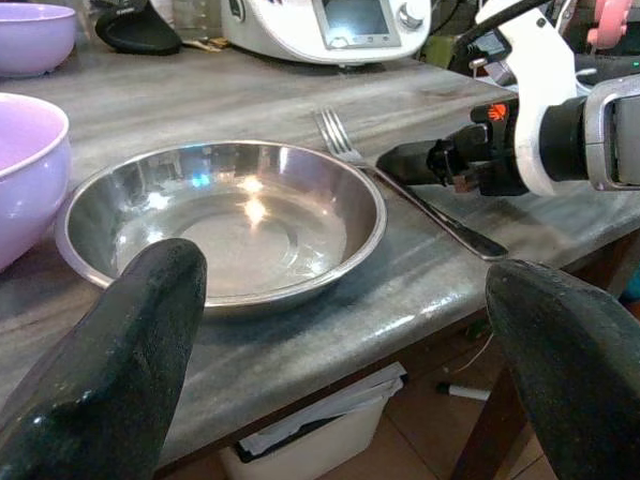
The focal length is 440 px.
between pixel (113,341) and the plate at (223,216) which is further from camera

That would be the plate at (223,216).

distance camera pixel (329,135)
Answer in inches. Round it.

Maybe 15 in.

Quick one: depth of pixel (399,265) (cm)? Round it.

23 cm or so.

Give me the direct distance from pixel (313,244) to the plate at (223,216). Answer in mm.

approx 58 mm

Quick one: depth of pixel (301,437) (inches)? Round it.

Somewhere near 27 in.

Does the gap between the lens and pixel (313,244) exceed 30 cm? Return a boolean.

False

